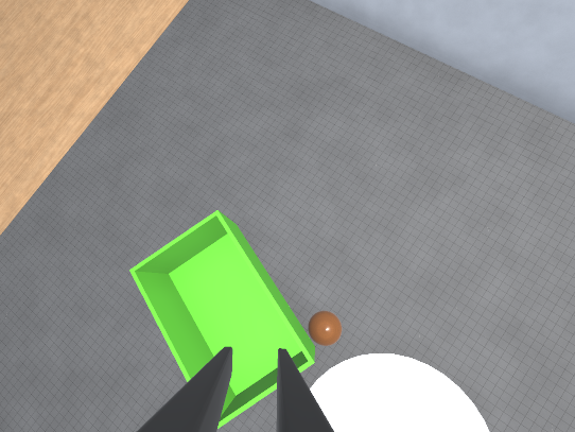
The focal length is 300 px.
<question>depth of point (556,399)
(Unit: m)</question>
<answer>0.356</answer>
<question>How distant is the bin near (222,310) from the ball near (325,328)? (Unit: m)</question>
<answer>0.148</answer>
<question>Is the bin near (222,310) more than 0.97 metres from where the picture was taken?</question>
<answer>Nope</answer>
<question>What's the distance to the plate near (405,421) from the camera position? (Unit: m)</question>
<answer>0.359</answer>
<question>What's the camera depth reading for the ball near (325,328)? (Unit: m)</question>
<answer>0.356</answer>
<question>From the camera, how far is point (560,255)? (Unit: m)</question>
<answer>0.392</answer>
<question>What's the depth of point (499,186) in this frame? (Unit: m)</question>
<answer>0.419</answer>
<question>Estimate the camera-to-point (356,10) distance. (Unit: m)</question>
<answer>0.494</answer>
